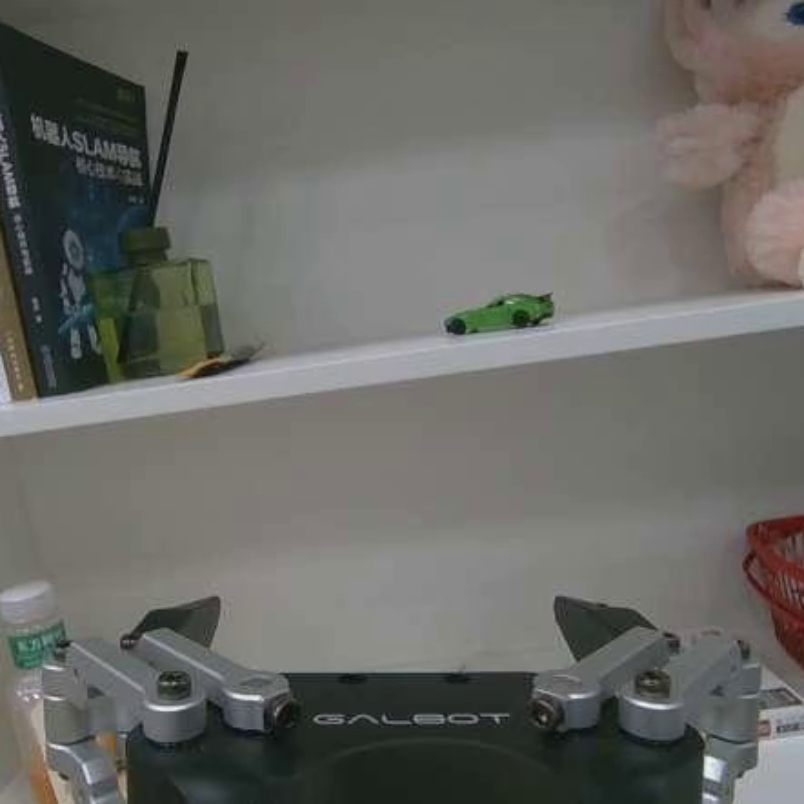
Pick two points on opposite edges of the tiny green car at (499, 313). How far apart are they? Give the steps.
Real size ≈ 7.8 cm
Edge pixels: (449, 319), (553, 307)
Apparent size = √((553 − 449)² + (319 − 307)²) = 105 px
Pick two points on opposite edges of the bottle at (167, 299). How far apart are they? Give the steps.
Real size ≈ 9.7 cm
Edge pixels: (97, 311), (215, 291)
Apparent size = √((215 − 97)² + (311 − 291)²) = 120 px
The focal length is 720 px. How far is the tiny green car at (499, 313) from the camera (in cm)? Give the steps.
Depth = focal length × real size ÷ apparent size = 720 × 7.8 ÷ 105 = 53.5 cm
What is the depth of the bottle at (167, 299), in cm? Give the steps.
Depth = focal length × real size ÷ apparent size = 720 × 9.7 ÷ 120 = 58.2 cm
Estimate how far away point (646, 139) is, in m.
0.65
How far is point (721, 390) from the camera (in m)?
0.69
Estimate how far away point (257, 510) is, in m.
0.73
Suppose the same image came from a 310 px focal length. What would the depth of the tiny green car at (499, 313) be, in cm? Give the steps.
Depth = focal length × real size ÷ apparent size = 310 × 7.8 ÷ 105 = 23.0 cm
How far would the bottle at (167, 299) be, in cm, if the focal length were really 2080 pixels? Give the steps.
Depth = focal length × real size ÷ apparent size = 2080 × 9.7 ÷ 120 = 168.1 cm
